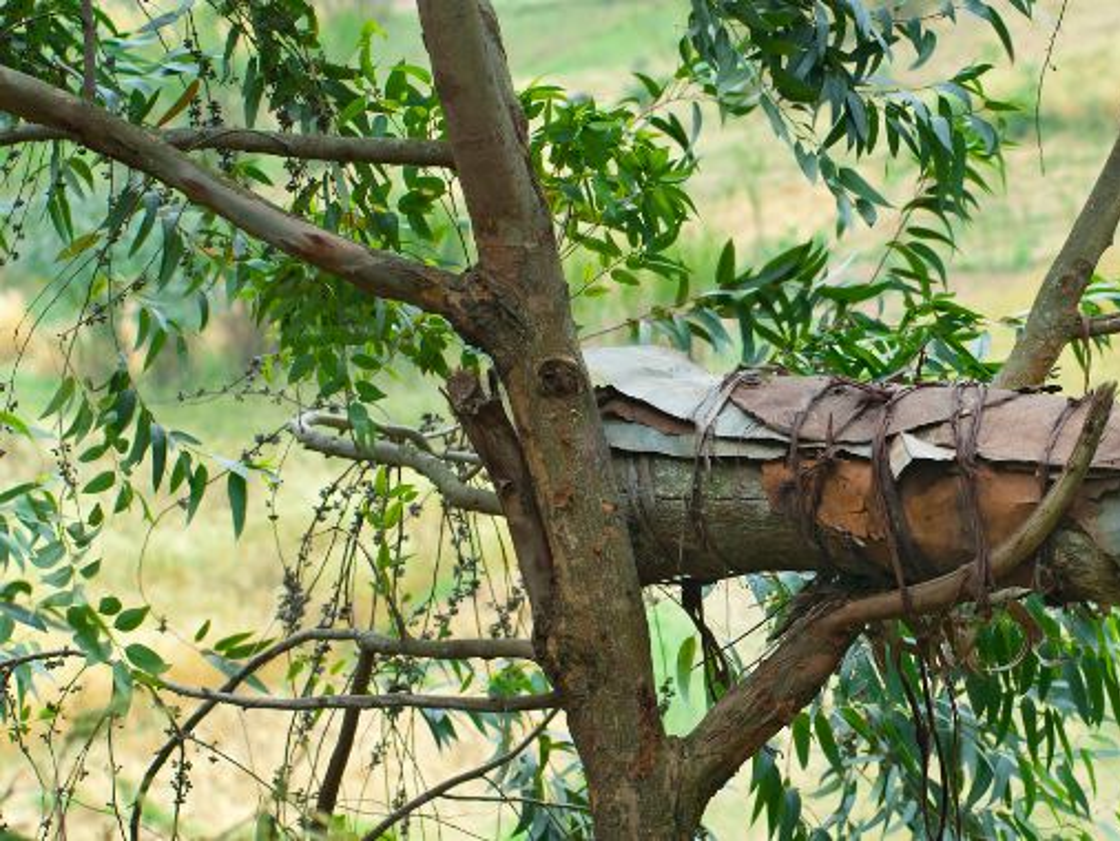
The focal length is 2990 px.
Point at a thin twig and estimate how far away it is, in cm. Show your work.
Pixel: (372, 702)
Edge pixels: (160, 684), (558, 702)
Size in pixels = sqrt((558 - 160)^2 + (702 - 684)^2) = 398 px
Actual size ≈ 60.5 cm
Depth = focal length * actual size / size in pixels = 2990 * 60.5 / 398 = 454.5 cm
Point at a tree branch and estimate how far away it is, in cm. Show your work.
Pixel: (846, 623)
Edge pixels: (682, 769), (1112, 410)
Size in pixels = sqrt((1112 - 682)^2 + (769 - 410)^2) = 560 px
Actual size ≈ 84.3 cm
Depth = focal length * actual size / size in pixels = 2990 * 84.3 / 560 = 450.1 cm
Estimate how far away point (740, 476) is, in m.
4.507
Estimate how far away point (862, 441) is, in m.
4.413
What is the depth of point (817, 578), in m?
4.625
